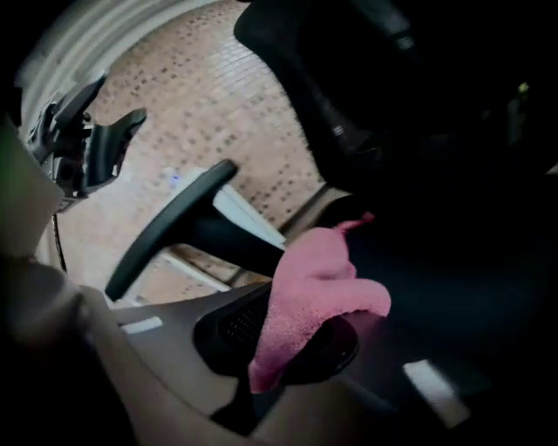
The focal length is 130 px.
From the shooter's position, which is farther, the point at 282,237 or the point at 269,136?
the point at 282,237

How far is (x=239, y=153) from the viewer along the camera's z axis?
864 mm

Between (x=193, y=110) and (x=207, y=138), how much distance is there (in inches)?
9.42

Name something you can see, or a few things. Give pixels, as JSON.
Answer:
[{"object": "pink cloth", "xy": [318, 287]}]

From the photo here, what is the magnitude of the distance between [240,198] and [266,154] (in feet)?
1.254

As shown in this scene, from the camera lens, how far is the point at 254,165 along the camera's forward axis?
3.029ft

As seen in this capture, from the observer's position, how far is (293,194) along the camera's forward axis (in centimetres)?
109.8

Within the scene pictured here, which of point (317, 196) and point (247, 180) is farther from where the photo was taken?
point (317, 196)

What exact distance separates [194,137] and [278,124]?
0.615 metres

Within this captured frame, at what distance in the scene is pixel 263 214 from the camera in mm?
1067

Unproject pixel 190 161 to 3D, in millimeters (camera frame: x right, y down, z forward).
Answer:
(-624, -395, 765)

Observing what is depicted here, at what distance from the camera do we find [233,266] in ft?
3.663

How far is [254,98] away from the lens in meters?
0.763

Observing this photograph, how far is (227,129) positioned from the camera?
78.3 centimetres

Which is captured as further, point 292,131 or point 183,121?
point 292,131

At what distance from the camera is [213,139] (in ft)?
2.538

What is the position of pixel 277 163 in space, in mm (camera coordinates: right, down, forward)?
(-24, -430, 976)

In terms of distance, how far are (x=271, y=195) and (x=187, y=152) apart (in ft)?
2.274
